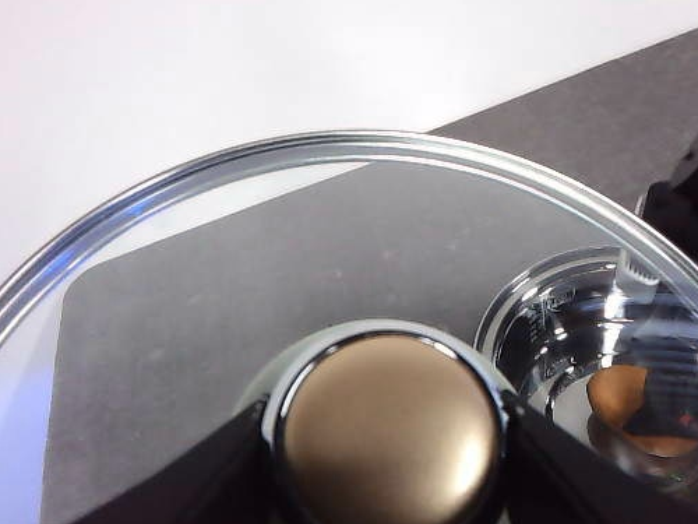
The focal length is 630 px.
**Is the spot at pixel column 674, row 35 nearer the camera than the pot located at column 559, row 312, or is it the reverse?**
the pot located at column 559, row 312

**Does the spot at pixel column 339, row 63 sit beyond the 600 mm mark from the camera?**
yes

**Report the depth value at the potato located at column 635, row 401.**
approximately 386 mm

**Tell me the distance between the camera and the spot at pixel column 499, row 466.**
approximately 101 mm

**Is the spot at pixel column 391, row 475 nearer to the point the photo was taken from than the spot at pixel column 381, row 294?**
yes

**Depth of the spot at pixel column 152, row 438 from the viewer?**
approximately 698 mm

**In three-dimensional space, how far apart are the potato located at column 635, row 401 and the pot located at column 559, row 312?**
approximately 111 mm

